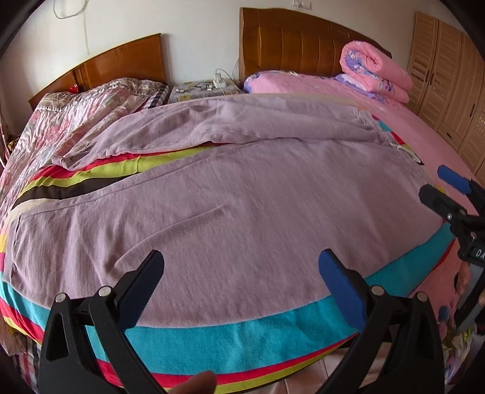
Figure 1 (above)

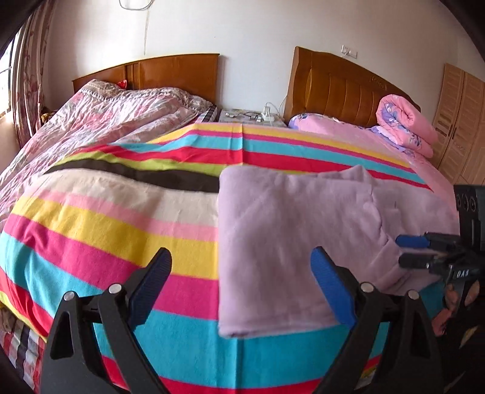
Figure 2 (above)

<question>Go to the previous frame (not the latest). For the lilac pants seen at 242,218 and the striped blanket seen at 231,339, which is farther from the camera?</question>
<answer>lilac pants</answer>
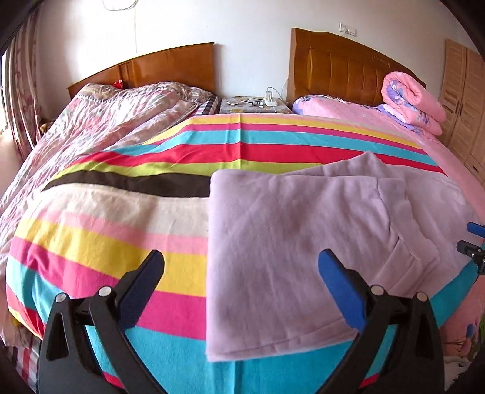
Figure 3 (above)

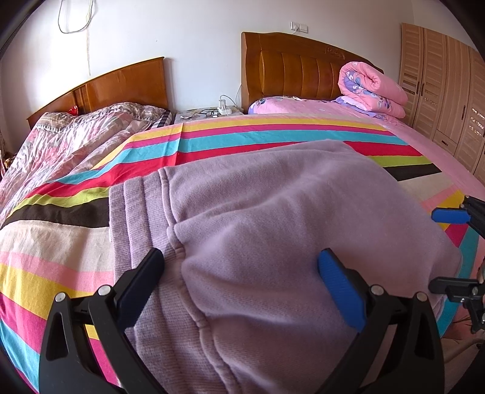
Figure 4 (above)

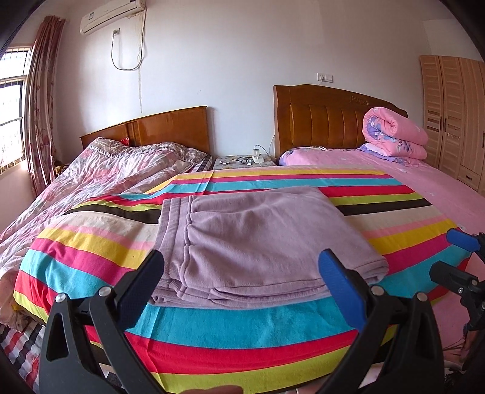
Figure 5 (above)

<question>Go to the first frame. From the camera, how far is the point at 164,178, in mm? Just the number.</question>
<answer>264</answer>
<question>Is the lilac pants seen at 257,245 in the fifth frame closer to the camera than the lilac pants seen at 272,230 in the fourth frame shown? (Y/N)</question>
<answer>N</answer>
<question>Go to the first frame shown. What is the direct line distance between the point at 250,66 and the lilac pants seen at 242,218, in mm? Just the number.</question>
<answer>1419</answer>
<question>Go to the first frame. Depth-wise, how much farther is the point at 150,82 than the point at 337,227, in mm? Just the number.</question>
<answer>865</answer>
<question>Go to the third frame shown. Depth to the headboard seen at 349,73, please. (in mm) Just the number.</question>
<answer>1087</answer>
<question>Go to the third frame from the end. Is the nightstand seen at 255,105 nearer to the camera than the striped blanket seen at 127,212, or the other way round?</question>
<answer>striped blanket</answer>
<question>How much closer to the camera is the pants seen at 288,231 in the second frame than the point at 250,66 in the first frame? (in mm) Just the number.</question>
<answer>981</answer>
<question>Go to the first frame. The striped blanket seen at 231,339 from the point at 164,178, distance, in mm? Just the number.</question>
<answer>231</answer>
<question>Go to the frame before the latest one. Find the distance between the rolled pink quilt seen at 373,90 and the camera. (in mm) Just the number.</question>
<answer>988</answer>
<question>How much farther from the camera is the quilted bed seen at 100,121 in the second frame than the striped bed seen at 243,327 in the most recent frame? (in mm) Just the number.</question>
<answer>758</answer>
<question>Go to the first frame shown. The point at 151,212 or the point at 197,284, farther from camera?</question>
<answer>point at 151,212</answer>
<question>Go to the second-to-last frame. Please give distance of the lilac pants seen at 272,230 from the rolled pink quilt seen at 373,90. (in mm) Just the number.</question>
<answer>1573</answer>
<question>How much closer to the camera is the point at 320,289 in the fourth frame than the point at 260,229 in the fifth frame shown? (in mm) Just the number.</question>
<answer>175</answer>
